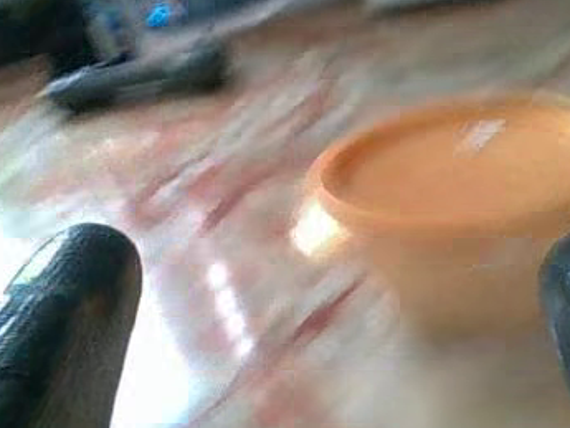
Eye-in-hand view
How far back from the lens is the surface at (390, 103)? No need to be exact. 0.48m
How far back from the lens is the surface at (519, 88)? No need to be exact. 0.44m
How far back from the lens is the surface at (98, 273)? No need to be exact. 0.09m
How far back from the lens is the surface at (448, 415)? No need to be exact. 0.21m
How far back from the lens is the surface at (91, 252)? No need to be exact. 0.09m
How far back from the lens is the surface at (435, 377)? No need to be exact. 0.22m
